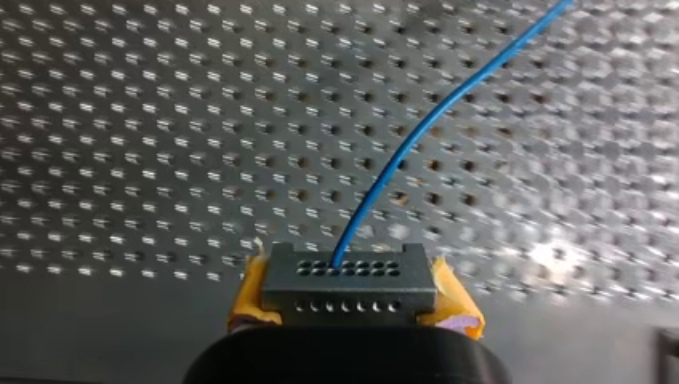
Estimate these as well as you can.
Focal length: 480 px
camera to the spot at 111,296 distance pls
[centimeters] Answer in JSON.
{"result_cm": 29.5}
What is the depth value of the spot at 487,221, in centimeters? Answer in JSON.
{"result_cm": 28.1}
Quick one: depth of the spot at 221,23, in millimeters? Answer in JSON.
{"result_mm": 294}
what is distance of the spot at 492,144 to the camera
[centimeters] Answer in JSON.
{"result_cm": 28.1}
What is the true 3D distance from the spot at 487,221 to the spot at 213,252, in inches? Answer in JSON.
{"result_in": 6.4}
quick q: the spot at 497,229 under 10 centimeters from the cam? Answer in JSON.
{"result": false}
